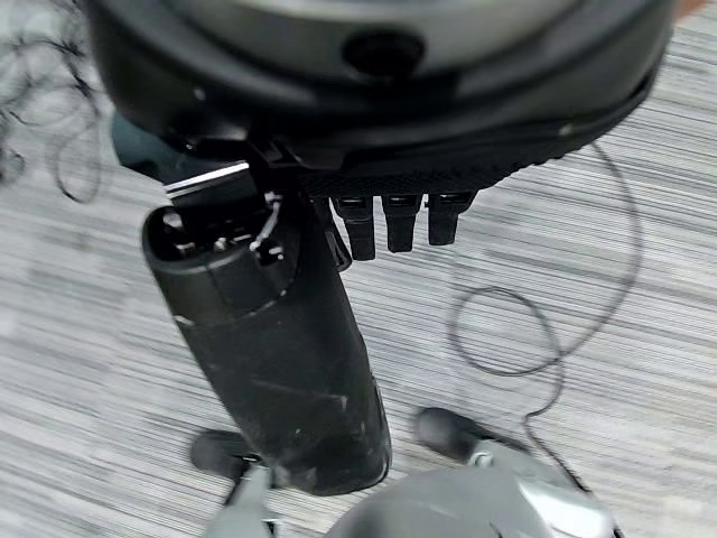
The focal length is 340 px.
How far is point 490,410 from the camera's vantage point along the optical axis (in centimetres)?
55.9

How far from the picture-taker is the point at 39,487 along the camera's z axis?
61.0 centimetres

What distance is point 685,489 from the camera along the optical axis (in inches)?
20.81

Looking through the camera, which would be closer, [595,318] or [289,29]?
[289,29]

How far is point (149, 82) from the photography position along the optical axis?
0.170 feet

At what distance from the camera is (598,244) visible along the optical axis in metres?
0.565

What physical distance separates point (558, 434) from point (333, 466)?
0.586 m

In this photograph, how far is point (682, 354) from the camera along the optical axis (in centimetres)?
54.1

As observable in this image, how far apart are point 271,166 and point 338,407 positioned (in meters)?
0.068

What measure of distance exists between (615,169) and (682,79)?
7.85 inches

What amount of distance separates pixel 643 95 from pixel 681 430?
2.360 feet

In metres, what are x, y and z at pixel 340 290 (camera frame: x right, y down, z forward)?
(-0.005, 0.003, 0.095)

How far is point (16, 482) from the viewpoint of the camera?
2.017 feet

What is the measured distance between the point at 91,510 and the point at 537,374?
2.654 ft

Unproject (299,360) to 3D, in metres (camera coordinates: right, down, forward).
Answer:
(-0.015, 0.021, 0.089)

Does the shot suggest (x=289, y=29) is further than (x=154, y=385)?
No

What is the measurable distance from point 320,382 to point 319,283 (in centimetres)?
3.0

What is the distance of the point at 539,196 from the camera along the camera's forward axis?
22.77 inches

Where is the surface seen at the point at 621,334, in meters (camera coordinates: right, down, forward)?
(0.430, 0.091, 0.552)

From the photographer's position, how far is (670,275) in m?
0.551
